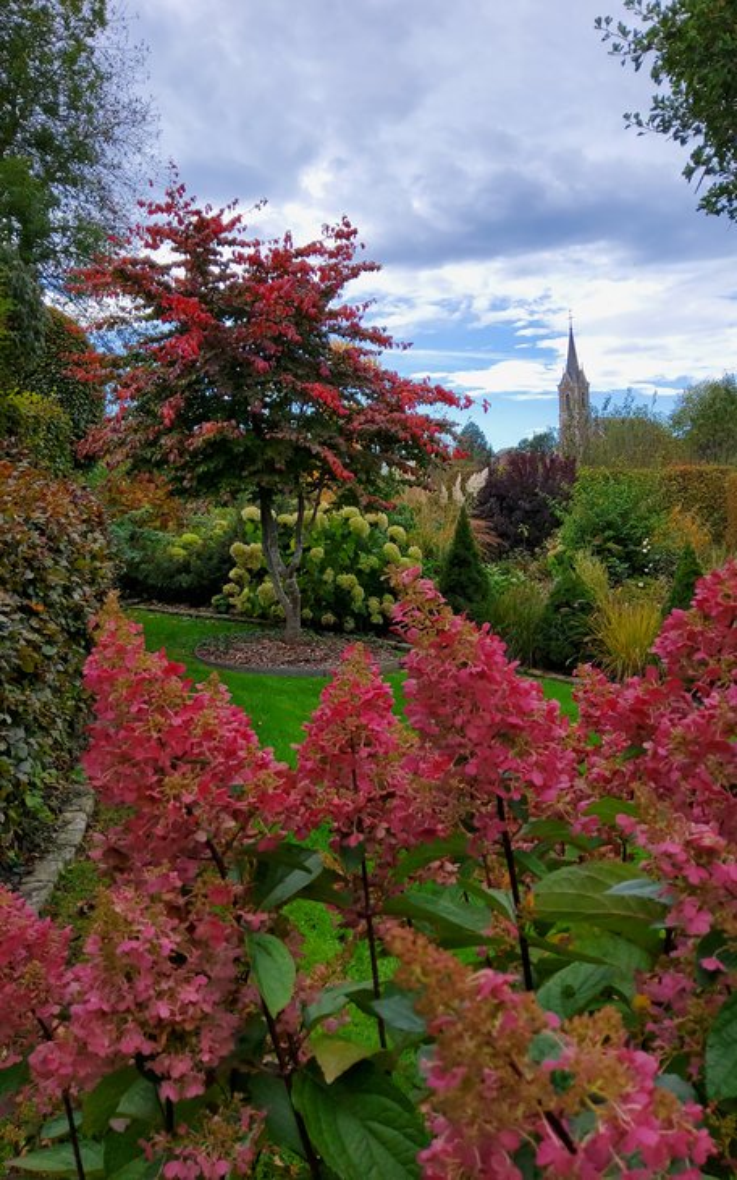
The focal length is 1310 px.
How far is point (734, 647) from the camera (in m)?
1.18
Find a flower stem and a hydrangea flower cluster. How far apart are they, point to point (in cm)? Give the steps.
Flower stem: at (514, 894), depth ≈ 116.9 cm
Hydrangea flower cluster: at (475, 716), depth ≈ 114.6 cm
Difference in the image plane ≈ 16.5 cm
Depth difference = 116.9 − 114.6 = 2.3 cm
Distance = √(difference in the image plane² + depth difference²) = √(16.5² + 2.3²) = 16.7 cm
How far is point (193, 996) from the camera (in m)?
1.10
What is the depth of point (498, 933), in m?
1.14
